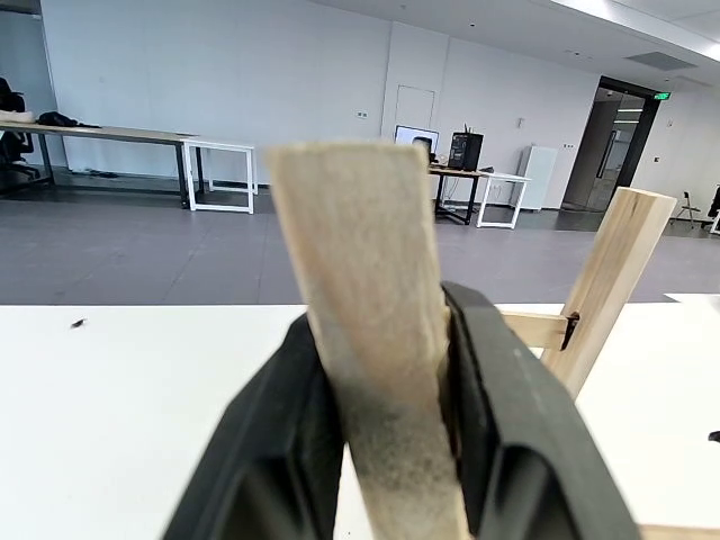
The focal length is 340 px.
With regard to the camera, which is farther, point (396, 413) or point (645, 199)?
point (645, 199)

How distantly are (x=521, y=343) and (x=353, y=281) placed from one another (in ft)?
0.113

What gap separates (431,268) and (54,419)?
1.192 ft

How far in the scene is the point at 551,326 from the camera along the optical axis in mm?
251

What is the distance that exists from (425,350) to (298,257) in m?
0.029

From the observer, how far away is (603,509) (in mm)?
44

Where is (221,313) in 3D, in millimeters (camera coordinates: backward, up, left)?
(-440, -34, 199)

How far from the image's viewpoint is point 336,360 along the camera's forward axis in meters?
0.064

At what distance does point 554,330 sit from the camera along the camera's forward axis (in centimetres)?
25.2

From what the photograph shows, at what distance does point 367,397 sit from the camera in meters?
0.066

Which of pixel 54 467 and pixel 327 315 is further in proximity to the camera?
pixel 54 467

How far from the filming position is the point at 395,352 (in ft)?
0.208

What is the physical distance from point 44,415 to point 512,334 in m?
0.377

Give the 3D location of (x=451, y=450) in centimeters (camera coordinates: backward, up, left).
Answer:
(-6.9, -3.3, -1.6)

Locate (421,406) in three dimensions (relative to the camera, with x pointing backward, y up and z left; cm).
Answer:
(-6.6, -2.3, -0.9)

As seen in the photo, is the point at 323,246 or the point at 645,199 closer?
the point at 323,246

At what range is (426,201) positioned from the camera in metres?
0.061

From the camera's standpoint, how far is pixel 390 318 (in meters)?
0.062

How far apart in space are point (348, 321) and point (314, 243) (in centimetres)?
1.5

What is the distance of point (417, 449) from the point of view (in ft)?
0.228
